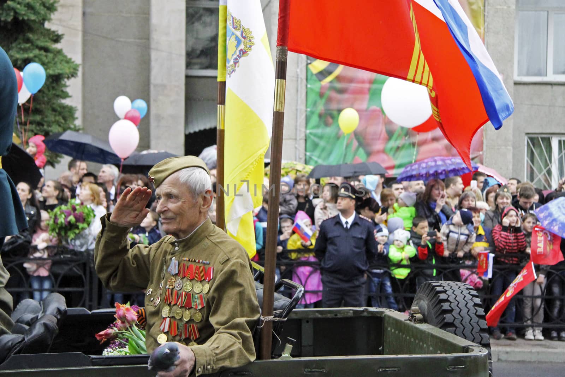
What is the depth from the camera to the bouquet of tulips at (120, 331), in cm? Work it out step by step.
Edge pixels: (118, 303), (118, 355)
True span parallel to the image plane ≈ 28.1 cm
Span in pixels = 355 - 303 = 52 px
Focal length ≈ 730 px
Distance = focal length × true span / span in pixels = 730 × 28.1 / 52 = 394.5 cm
